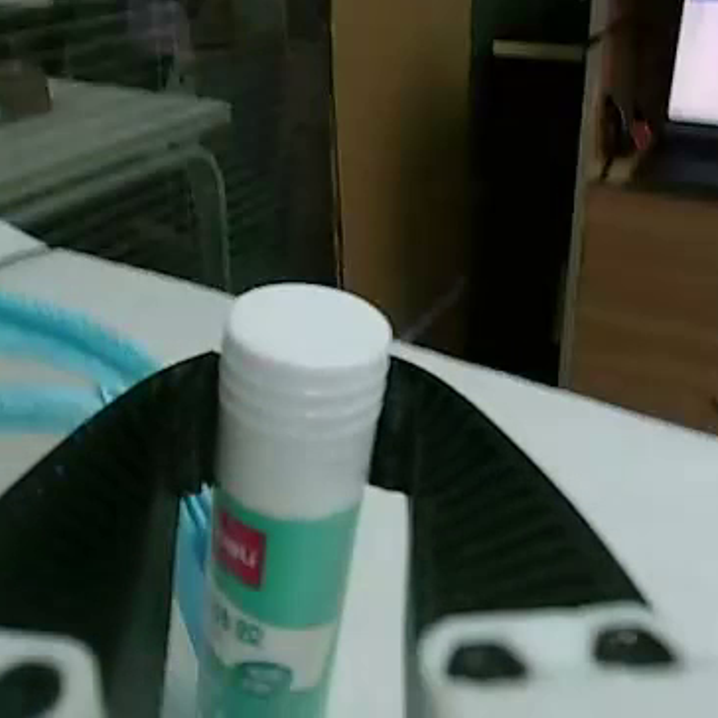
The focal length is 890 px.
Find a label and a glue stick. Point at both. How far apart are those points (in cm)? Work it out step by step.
Label: at (277, 571), depth ≈ 13.4 cm
Glue stick: at (302, 367), depth ≈ 12.3 cm
Difference in the image plane ≈ 3.2 cm
Depth difference = 13.4 - 12.3 = 1.1 cm
Straight-line distance = sqrt(difference in the image plane^2 + depth difference^2) = sqrt(3.2^2 + 1.1^2) = 3.4 cm
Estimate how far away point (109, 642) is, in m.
0.080
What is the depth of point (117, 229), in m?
1.023
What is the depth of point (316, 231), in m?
1.356
